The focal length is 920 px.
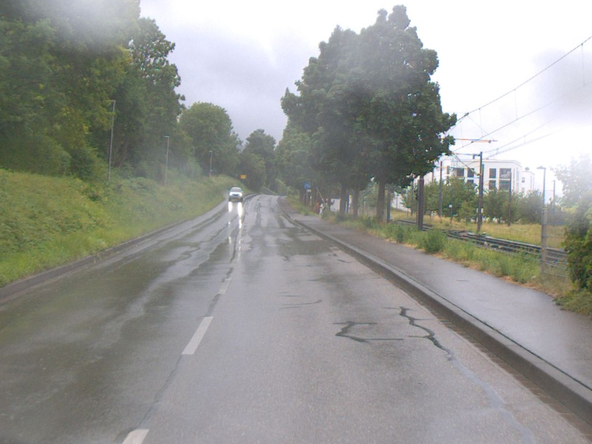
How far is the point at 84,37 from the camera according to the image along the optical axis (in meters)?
41.3

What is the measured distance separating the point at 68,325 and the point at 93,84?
33762 mm

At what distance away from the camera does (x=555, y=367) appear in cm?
790

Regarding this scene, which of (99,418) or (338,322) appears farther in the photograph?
(338,322)

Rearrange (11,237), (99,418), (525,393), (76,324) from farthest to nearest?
(11,237), (76,324), (525,393), (99,418)

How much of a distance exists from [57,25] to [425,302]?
99.2 feet

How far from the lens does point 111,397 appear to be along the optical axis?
7.46m

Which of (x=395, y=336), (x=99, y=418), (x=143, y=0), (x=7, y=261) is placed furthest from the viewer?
(x=143, y=0)

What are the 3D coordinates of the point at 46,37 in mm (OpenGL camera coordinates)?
(-10355, 7312, -38186)

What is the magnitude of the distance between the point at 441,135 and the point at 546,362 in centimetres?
3608

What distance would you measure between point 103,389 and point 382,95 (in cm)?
3533

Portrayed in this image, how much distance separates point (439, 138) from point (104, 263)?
24.7 m

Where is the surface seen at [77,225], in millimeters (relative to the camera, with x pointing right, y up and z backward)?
(-6051, -73, -25550)

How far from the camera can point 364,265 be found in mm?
22660

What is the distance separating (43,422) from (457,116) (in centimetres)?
3748

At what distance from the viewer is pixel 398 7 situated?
43.7m

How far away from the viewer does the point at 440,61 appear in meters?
43.4

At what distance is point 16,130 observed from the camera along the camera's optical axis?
4545 cm

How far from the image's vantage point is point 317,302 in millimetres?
14349

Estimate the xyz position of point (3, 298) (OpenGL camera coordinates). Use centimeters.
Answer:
(-439, -110, -1395)

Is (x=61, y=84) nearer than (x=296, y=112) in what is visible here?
Yes

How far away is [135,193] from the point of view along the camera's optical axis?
5289 cm

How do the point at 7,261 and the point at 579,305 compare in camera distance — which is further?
the point at 7,261
